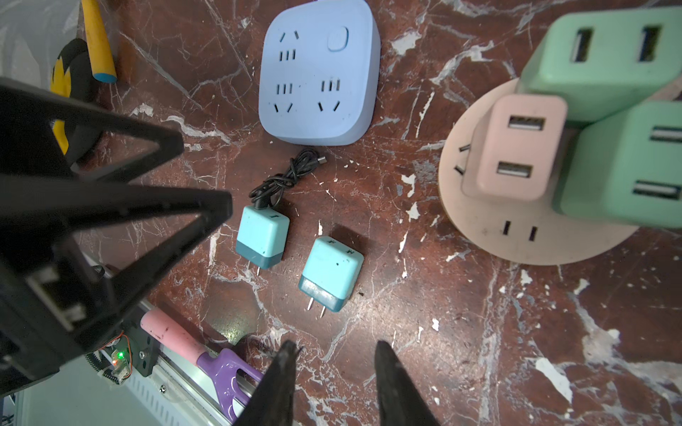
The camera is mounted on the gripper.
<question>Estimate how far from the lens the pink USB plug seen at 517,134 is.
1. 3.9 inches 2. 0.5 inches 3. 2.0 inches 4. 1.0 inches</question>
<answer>1. 3.9 inches</answer>
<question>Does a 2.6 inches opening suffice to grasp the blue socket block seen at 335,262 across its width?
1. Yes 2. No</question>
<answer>1. Yes</answer>
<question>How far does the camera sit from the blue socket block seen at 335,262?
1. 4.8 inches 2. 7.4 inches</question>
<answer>2. 7.4 inches</answer>
